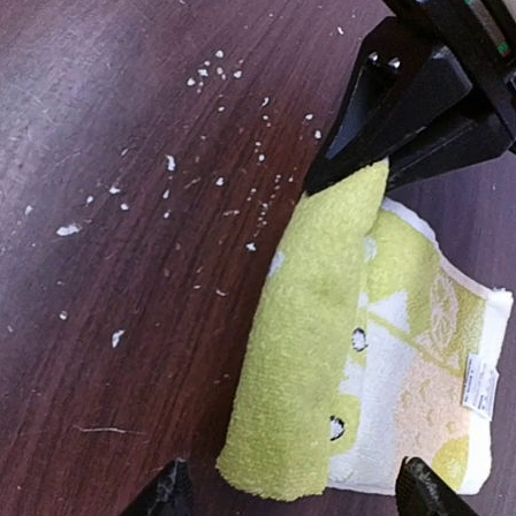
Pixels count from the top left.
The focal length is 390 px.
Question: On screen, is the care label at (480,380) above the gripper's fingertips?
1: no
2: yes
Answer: 2

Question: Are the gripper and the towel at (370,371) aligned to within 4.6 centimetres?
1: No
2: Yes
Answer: 2

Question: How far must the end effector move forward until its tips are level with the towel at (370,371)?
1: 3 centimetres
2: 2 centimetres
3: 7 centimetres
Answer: 3

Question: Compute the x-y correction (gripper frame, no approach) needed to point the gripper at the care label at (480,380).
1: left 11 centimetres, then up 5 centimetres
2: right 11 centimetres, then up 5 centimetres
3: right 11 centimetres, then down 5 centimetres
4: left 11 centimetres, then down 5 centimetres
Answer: 3

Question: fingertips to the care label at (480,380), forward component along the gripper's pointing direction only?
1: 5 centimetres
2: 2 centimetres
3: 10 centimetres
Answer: 3

